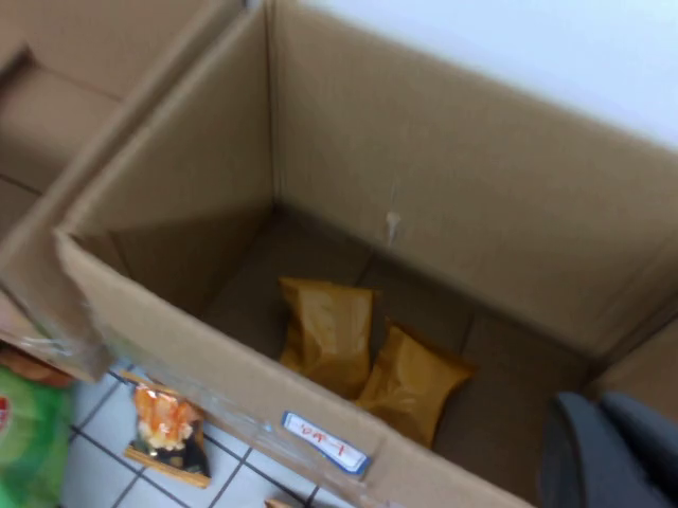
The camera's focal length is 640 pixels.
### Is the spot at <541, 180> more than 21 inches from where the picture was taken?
No

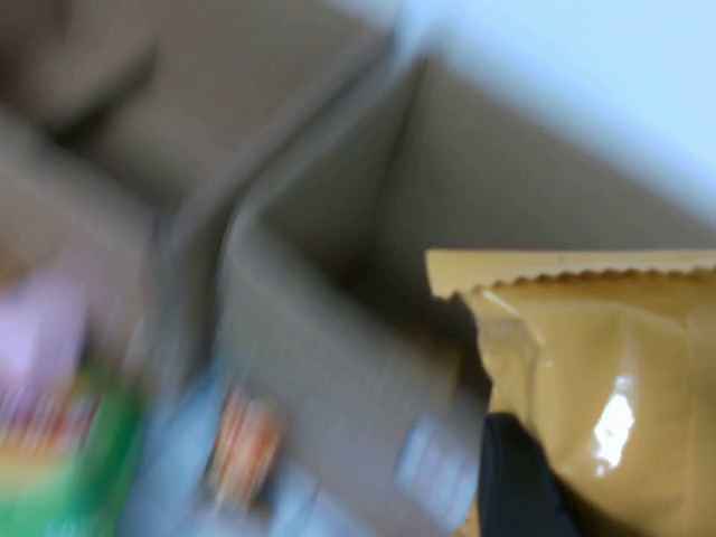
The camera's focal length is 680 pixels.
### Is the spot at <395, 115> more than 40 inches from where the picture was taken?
No

